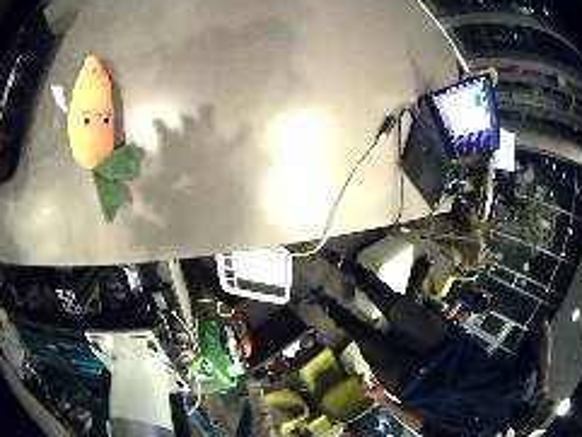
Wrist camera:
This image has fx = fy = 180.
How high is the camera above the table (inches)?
approximately 10.7 in
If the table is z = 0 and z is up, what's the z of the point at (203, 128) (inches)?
approximately 0.0 in
